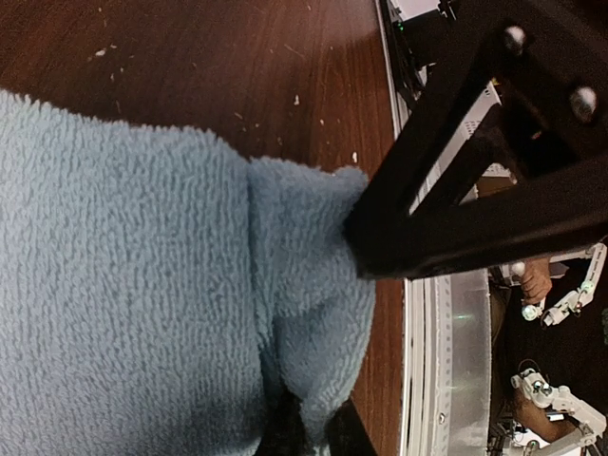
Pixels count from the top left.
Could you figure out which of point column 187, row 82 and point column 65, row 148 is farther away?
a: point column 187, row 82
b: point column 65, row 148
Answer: a
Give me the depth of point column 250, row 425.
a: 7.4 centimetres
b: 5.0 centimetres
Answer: a
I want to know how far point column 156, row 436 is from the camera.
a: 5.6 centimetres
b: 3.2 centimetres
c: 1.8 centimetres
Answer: a
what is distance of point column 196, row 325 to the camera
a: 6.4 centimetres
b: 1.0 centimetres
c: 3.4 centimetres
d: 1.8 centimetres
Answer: a
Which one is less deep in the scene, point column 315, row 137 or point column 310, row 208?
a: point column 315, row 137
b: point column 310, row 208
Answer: b
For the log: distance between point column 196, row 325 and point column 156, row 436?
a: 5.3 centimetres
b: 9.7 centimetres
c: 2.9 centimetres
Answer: c
